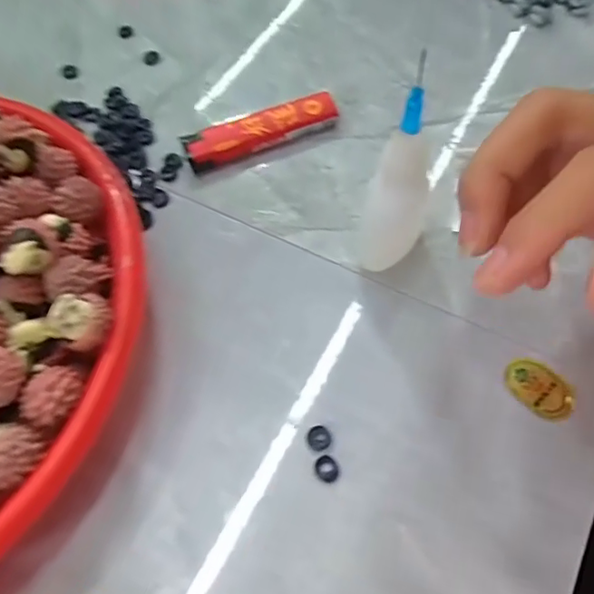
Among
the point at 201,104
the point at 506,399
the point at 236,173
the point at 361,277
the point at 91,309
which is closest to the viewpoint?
the point at 91,309

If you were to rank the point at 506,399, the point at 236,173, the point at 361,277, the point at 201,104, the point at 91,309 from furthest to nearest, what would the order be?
the point at 201,104 > the point at 236,173 > the point at 361,277 > the point at 506,399 > the point at 91,309

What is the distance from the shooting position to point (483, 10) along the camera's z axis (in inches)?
12.81

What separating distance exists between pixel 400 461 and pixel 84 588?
0.382 ft

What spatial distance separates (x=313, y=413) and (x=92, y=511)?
0.086 m

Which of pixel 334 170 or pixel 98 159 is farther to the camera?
pixel 334 170

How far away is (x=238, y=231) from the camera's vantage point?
0.840 ft

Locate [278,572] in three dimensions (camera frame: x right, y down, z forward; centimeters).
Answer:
(-0.6, 9.3, 18.9)

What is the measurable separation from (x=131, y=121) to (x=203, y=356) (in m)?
0.138

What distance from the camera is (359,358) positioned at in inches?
8.88

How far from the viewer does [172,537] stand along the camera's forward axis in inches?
7.72

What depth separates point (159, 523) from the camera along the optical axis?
0.198m

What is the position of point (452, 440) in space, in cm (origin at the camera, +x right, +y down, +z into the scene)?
(5.8, 5.4, 21.1)

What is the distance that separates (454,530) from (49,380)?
0.483ft

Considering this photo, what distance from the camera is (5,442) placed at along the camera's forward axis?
0.177m

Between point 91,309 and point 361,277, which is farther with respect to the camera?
point 361,277

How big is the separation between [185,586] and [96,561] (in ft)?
0.104

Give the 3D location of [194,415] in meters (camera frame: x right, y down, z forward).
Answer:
(-0.039, 0.045, 0.214)

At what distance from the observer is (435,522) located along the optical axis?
196 millimetres

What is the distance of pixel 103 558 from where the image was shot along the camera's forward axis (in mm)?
192

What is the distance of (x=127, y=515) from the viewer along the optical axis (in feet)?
0.652

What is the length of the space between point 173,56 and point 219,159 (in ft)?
0.286

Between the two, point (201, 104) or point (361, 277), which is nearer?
point (361, 277)
